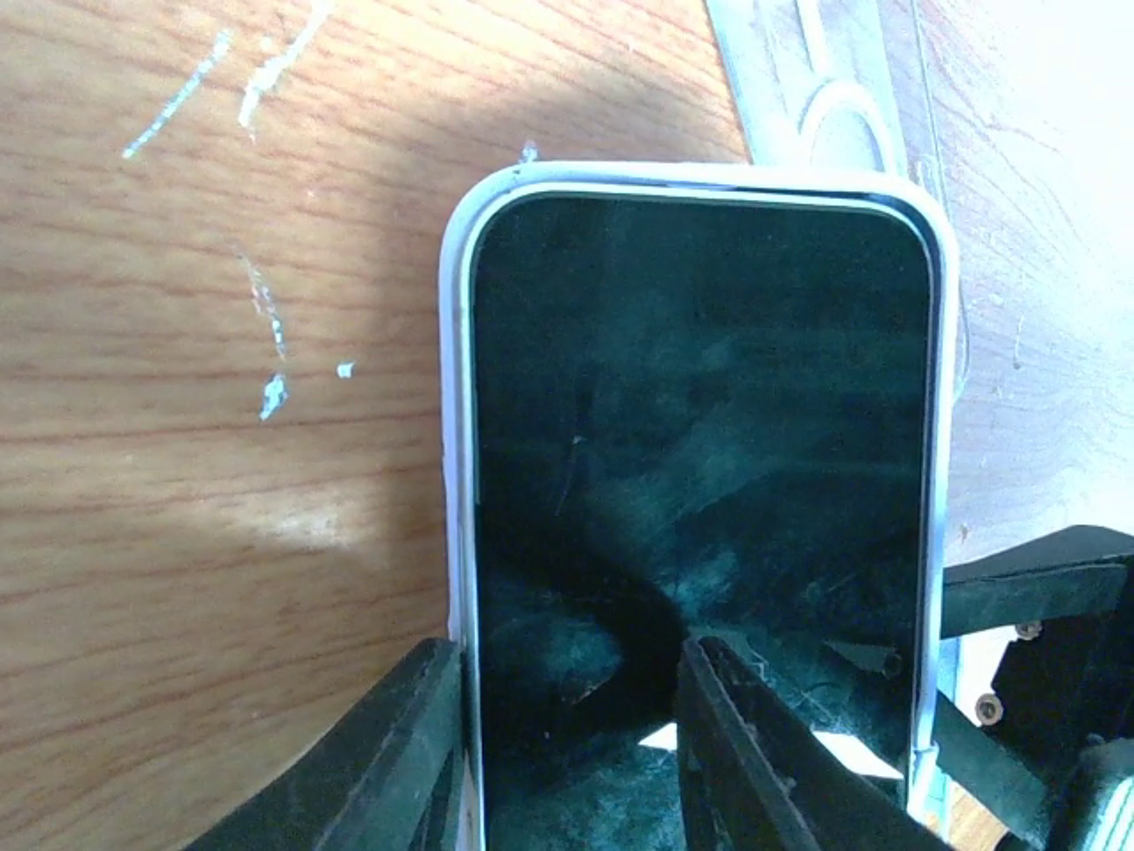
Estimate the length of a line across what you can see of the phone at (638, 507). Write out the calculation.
Actual size: about 7.5 cm
Edges: (447, 507), (943, 507)
Apparent size = 943 - 447 = 496 px
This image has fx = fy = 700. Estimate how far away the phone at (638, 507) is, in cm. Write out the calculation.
Distance = focal length * actual size / apparent size = 700 * 7.5 / 496 = 10.6 cm
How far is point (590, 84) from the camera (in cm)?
11.6
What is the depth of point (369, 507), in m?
0.095
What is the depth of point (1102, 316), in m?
0.402
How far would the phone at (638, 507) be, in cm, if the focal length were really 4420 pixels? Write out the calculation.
Distance = focal length * actual size / apparent size = 4420 * 7.5 / 496 = 66.8 cm
